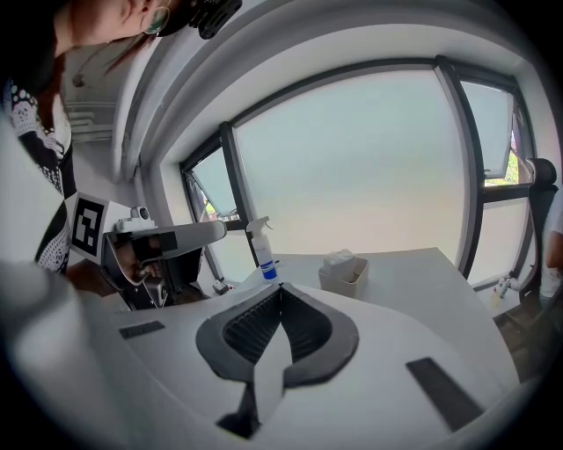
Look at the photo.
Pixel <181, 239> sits 113 mm from the camera.
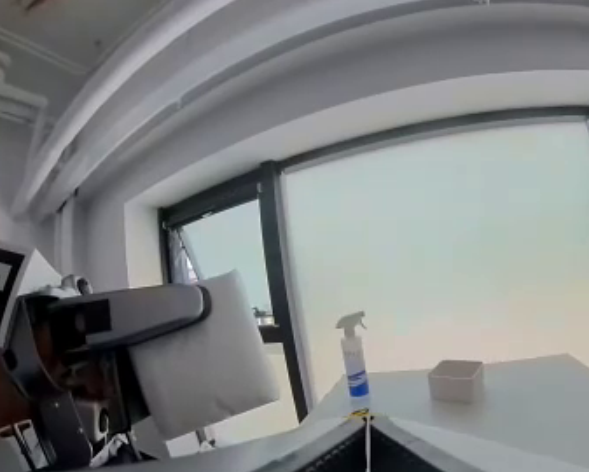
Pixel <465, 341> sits 923 mm from the camera.
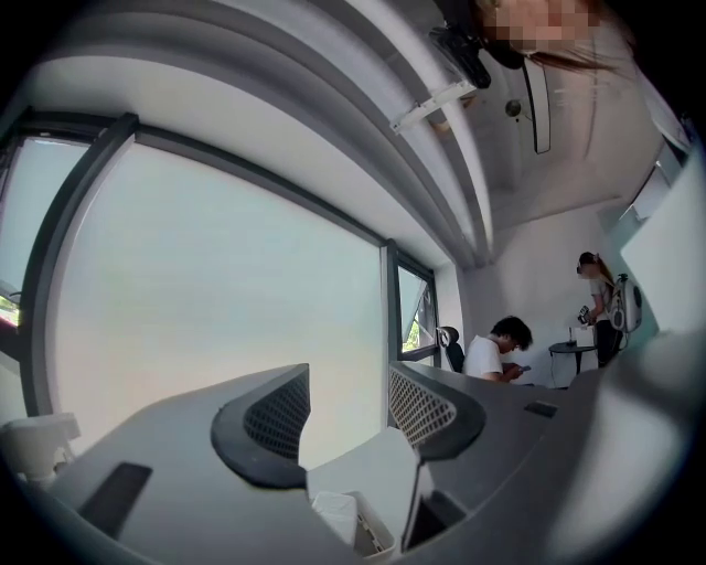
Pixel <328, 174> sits 680 mm from the camera.
